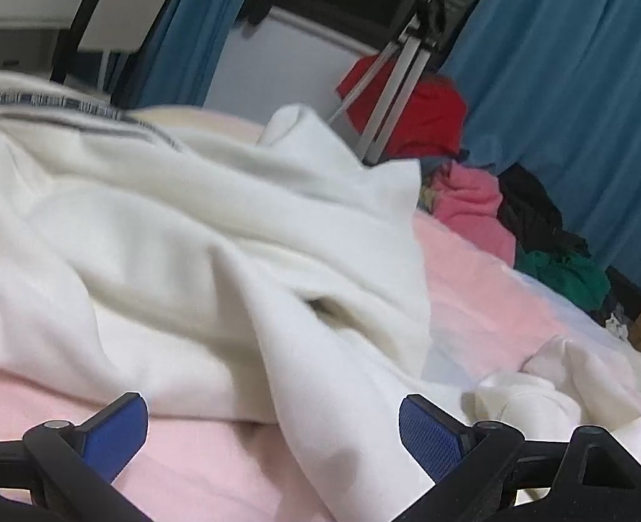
How far are the surface at (581, 173) and the surface at (635, 282) from each other? Use feet. Tell me briefly.
1.8 feet

what depth is the surface at (30, 51) at
Use feet. Answer in a sentence.
It's about 4.9 feet away.

Where along the depth axis is the surface at (628, 132), counting from the camera? Use feet. Tell me briefly.
4.8 feet or so.

Relative to the camera, is the surface at (635, 282) nearer than the surface at (514, 359)?
No

What's the depth to the surface at (208, 28)? Use feet. Answer in a sentence.
It's about 5.2 feet away.

Is the surface at (474, 35) out past 2 feet from the camera?
Yes

distance from camera to the surface at (581, 173)? Use feet. Tell me briefly.
Estimated at 5.2 feet.

